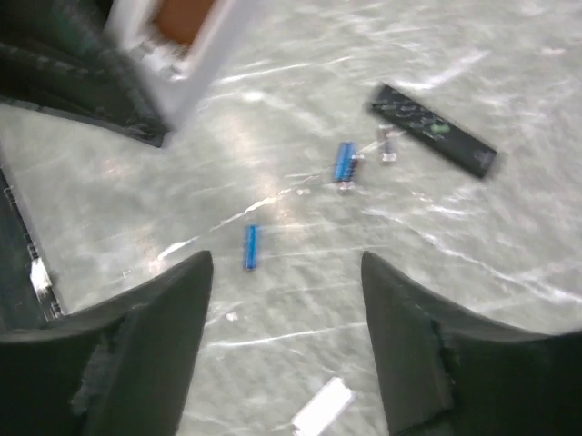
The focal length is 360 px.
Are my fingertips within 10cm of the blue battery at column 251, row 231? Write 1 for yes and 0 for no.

0

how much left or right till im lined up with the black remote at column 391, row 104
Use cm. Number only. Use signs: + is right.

+10.5

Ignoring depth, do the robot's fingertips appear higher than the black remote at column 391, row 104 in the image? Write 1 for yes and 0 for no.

0

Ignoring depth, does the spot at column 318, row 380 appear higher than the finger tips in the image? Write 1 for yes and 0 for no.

0

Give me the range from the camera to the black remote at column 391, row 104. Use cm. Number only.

38.8

